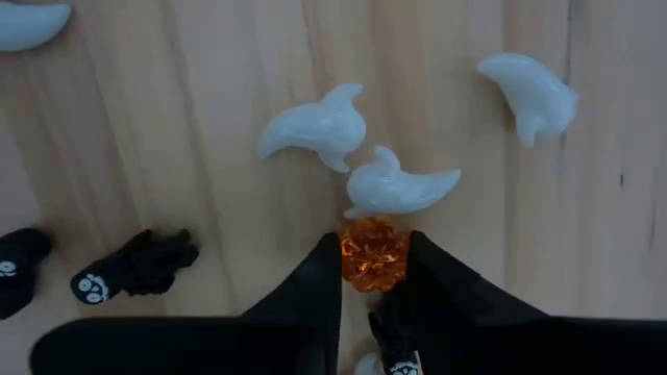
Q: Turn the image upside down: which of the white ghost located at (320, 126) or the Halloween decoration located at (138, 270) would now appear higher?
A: The Halloween decoration
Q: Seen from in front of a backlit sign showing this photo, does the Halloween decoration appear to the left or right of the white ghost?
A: Left
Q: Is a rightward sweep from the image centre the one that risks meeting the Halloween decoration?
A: No
